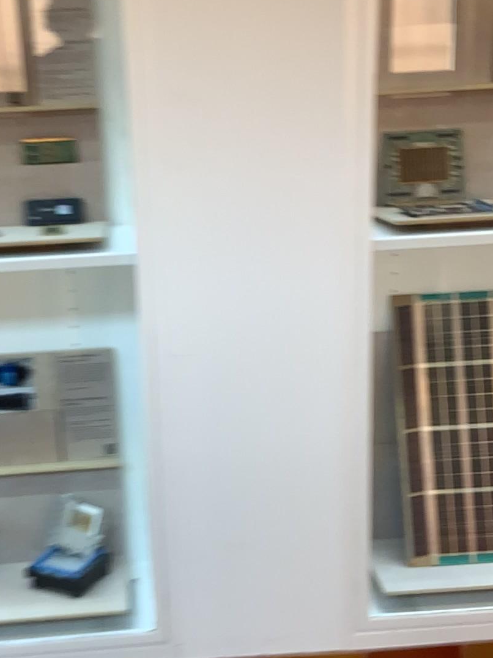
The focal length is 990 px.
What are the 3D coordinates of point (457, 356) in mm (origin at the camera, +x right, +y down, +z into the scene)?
(562, 74, 2692)

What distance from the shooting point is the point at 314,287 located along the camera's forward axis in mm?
2222

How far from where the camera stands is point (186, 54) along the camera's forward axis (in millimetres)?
2046

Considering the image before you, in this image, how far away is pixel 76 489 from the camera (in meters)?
2.67

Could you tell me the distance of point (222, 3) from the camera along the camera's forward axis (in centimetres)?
203

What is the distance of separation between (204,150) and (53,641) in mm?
1238

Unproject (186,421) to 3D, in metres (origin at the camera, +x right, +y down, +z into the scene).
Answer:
(-0.14, 0.21, 2.28)

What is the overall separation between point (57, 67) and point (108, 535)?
1.26m

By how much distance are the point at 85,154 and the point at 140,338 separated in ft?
1.65

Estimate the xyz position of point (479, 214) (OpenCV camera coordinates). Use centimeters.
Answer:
(57, -28, 247)

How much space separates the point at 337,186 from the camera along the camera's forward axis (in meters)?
2.18

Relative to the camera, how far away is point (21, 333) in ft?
8.32

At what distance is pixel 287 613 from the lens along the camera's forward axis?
244 centimetres

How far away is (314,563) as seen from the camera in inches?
95.0

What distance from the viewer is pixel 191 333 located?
222 cm
